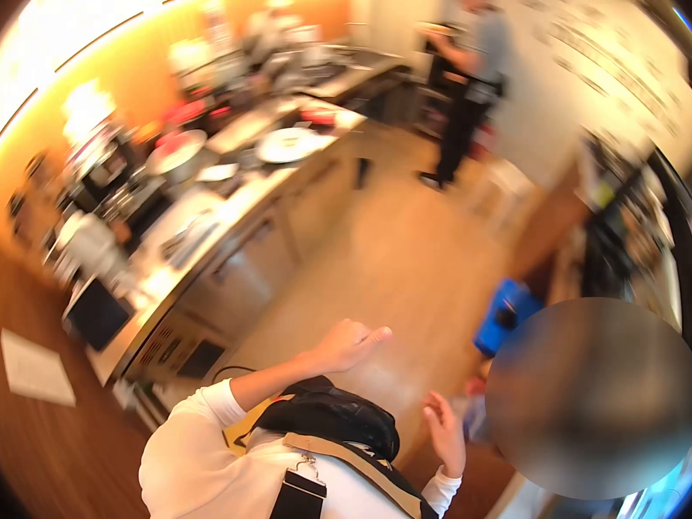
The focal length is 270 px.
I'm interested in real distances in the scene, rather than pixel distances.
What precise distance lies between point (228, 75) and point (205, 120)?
23.1 cm

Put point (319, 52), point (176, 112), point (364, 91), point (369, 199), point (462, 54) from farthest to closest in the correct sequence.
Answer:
point (369, 199), point (364, 91), point (319, 52), point (462, 54), point (176, 112)

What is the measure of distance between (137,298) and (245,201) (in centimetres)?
50.8

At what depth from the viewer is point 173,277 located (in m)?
0.70

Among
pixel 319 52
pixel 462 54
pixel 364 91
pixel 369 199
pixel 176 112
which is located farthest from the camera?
pixel 369 199

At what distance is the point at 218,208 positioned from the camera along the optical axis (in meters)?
0.83

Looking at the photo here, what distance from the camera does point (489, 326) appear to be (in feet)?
3.84

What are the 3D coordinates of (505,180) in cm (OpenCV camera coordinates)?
(100.9, -50.1, 142.1)

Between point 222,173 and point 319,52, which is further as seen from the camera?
point 319,52

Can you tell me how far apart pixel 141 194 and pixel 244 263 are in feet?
1.69

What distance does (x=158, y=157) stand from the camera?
2.593 feet

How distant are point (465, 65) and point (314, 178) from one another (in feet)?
3.20

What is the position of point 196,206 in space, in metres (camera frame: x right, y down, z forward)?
(-0.541, -0.188, 0.839)

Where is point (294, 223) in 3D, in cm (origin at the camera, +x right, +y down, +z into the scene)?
(-22.6, -15.6, 114.0)

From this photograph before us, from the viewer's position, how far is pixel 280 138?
0.95m

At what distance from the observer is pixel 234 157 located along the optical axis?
0.86 metres

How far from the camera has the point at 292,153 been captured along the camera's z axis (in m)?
0.94

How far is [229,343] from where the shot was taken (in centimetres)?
124.0

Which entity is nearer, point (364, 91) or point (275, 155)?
point (275, 155)

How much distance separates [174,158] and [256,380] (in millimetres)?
891

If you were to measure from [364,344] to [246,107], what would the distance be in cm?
117.0

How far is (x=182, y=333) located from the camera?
0.84 meters

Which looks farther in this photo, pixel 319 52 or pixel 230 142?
pixel 319 52
